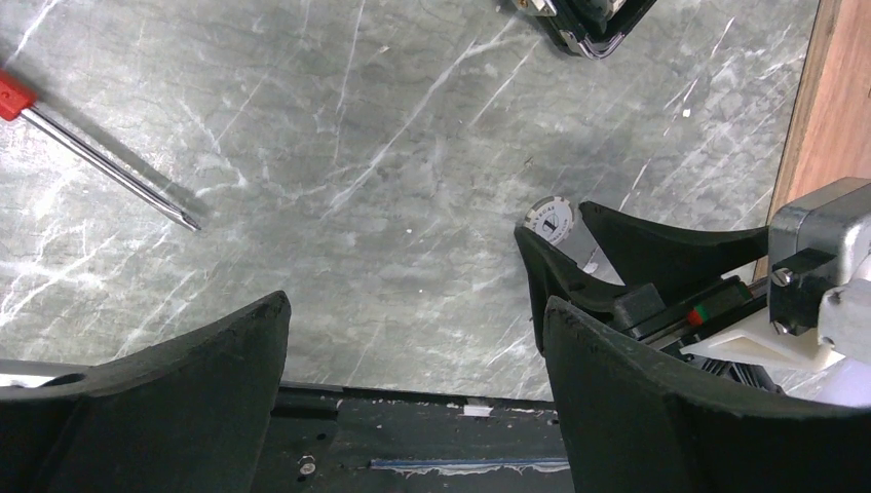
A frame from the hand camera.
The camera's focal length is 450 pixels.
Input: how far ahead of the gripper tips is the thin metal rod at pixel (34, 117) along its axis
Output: ~6.1 centimetres
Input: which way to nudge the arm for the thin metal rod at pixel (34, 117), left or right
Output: Left
